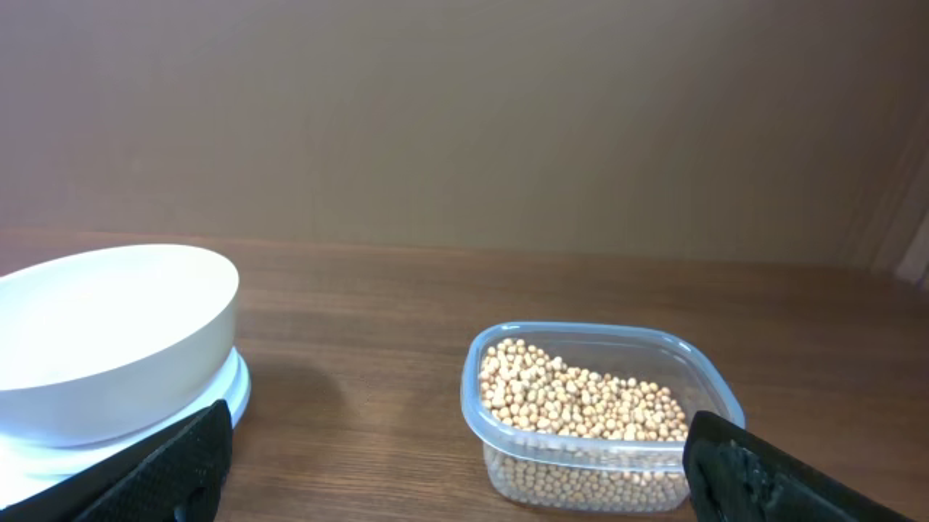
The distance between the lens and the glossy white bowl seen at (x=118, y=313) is 360mm.
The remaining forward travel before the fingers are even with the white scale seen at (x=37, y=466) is 118mm.
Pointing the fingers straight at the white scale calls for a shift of 239mm left and 144mm down.
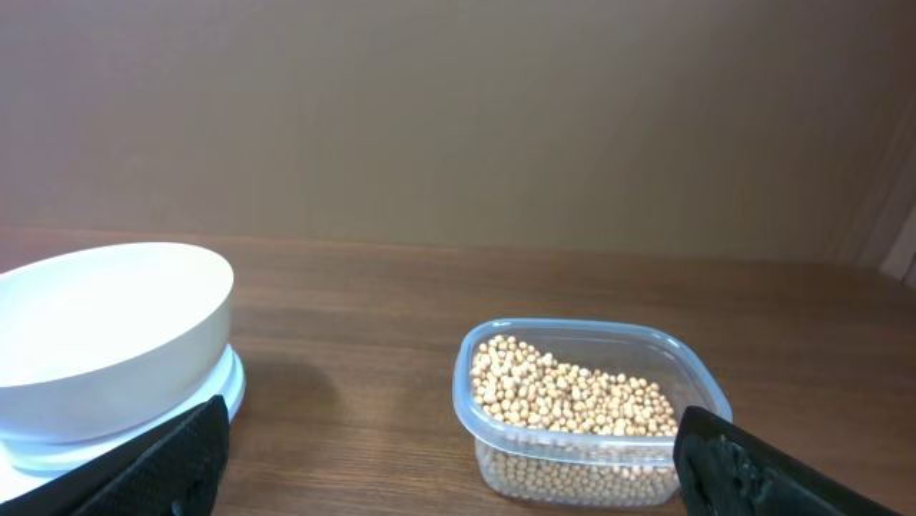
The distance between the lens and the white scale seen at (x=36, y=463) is 263mm.
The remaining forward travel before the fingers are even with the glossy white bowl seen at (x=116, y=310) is 237mm.
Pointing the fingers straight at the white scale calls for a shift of 239mm left and 145mm down.
